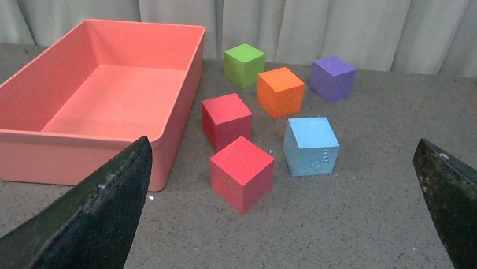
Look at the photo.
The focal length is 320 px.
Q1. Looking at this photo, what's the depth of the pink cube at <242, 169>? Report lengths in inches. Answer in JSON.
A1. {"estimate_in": 15.0}

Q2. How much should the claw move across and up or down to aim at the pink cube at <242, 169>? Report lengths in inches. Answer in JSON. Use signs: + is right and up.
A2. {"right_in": -0.8, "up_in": -8.1}

